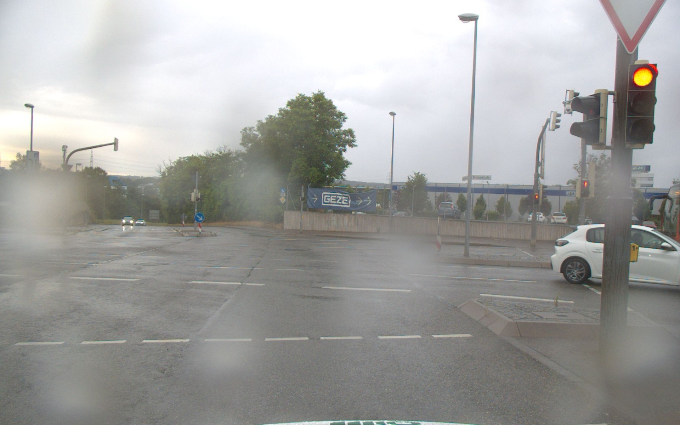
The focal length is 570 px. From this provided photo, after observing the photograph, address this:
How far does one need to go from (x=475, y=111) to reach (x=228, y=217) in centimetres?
5981

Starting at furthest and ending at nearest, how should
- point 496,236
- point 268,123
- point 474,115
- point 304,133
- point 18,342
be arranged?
point 268,123 → point 304,133 → point 496,236 → point 474,115 → point 18,342

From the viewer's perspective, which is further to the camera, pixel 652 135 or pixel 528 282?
pixel 528 282

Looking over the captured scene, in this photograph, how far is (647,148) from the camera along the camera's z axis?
6.31 meters

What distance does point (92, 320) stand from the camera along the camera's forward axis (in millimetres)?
7888

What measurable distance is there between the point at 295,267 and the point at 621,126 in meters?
10.6

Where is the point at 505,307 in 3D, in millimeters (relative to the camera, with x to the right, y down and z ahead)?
(2373, 1387, 8485)

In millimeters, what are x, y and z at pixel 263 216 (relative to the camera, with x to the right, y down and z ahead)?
(-8592, 792, 59869)

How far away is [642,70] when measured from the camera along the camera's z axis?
609 centimetres

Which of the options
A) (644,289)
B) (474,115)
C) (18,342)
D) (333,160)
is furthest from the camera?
(333,160)

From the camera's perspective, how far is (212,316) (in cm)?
822

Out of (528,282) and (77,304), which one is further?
(528,282)

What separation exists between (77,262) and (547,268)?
44.1 ft

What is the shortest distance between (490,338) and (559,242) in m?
7.94

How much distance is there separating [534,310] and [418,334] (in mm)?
2248

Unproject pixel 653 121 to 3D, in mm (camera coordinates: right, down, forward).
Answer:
(3224, -872, 5990)

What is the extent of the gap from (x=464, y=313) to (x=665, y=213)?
17739 mm

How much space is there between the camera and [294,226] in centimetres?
4608

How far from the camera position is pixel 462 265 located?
17485mm

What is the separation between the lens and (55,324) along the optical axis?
7748 millimetres

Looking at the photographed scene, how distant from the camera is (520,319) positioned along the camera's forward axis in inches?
298

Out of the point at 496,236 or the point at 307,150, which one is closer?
the point at 496,236

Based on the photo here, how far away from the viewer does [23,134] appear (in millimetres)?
37484
